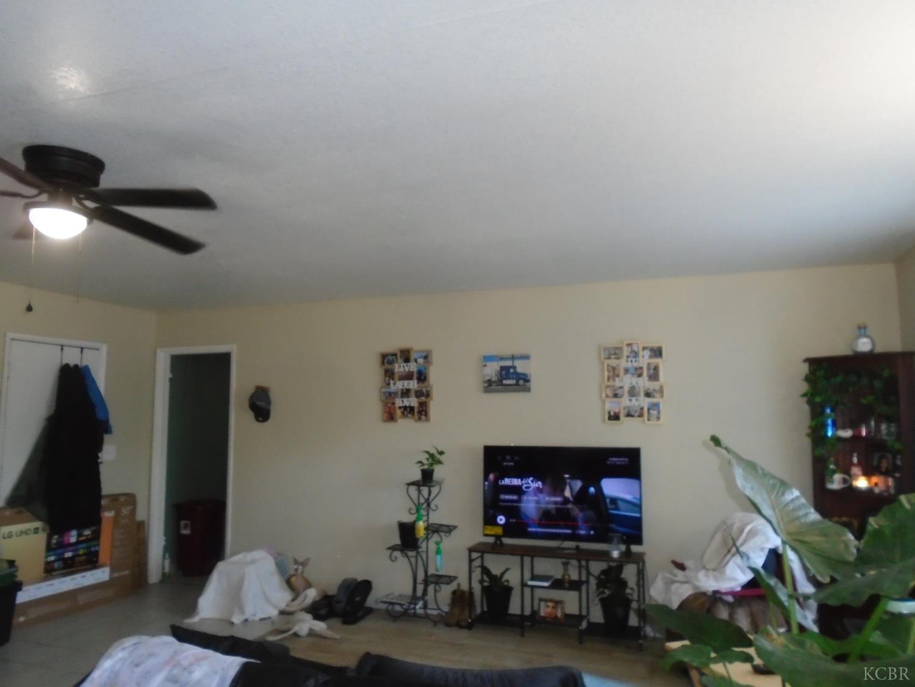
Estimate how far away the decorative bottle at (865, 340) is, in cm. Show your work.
Opposite edges: (863, 323), (863, 353)
Actual span ≈ 18.8 cm
Span in pixels = 353 - 323 = 30 px
Focal length ≈ 690 px
Distance = focal length * actual span / span in pixels = 690 * 18.8 / 30 = 432.4 cm
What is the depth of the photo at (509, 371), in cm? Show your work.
Opposite edges: (482, 373), (531, 373)
Actual span ≈ 37.4 cm
Span in pixels = 531 - 482 = 49 px
Distance = focal length * actual span / span in pixels = 690 * 37.4 / 49 = 526.7 cm
